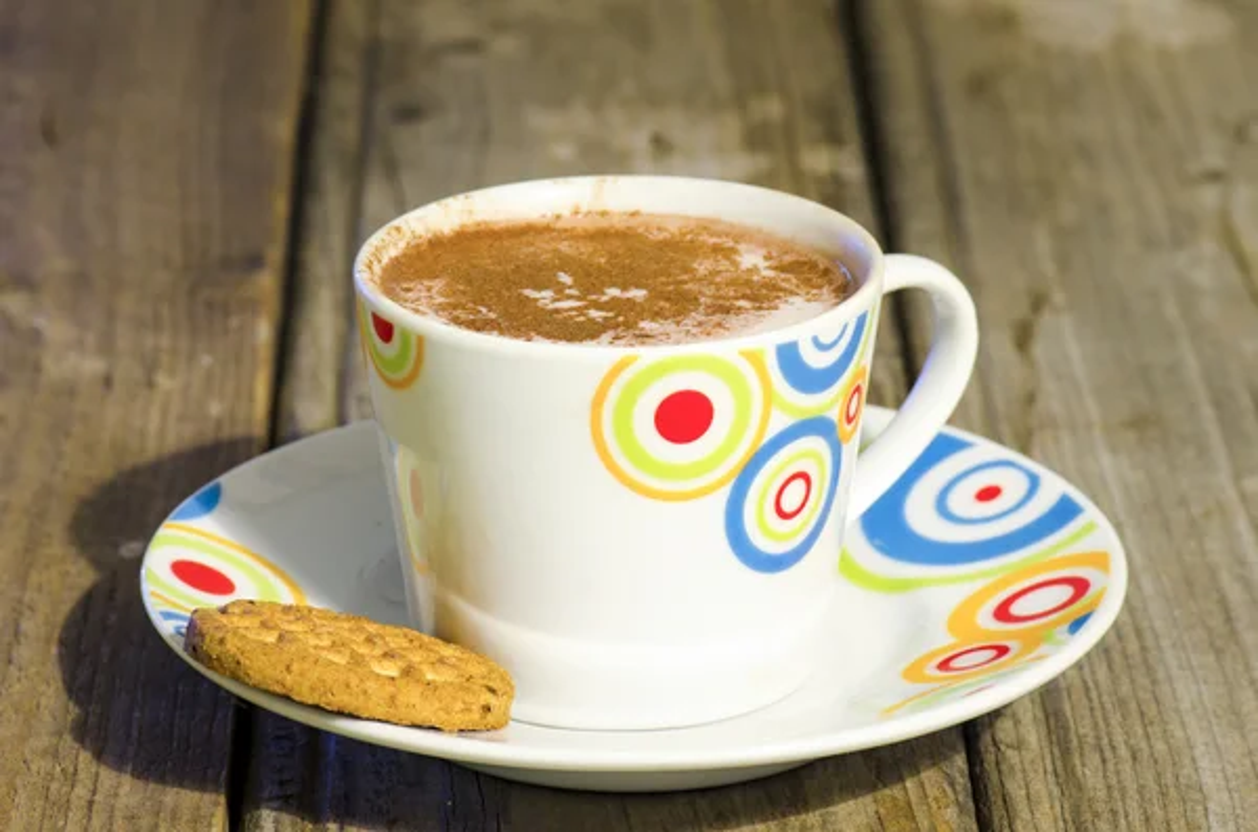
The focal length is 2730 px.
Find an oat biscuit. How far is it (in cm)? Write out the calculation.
Position in the image: (353, 665)
Endpoints: (189, 627), (508, 703)
Span in pixels = √((508 − 189)² + (703 − 627)²) = 328 px
Physical span ≈ 4.7 cm
Depth = focal length × physical span ÷ span in pixels = 2730 × 4.7 ÷ 328 = 39.1 cm
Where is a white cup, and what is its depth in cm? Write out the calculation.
Position in the image: (632, 499)
Endpoints: (401, 550), (971, 365)
Span in pixels = √((971 − 401)² + (550 − 365)²) = 599 px
Physical span ≈ 9.2 cm
Depth = focal length × physical span ÷ span in pixels = 2730 × 9.2 ÷ 599 = 41.9 cm
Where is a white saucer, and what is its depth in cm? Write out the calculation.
Position in the image: (887, 667)
Endpoints: (141, 583), (1114, 617)
Span in pixels = √((1114 − 141)² + (617 − 583)²) = 974 px
Physical span ≈ 16.2 cm
Depth = focal length × physical span ÷ span in pixels = 2730 × 16.2 ÷ 974 = 45.4 cm
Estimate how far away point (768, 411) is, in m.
0.41
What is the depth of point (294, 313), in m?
0.59
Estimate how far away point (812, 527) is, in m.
0.43
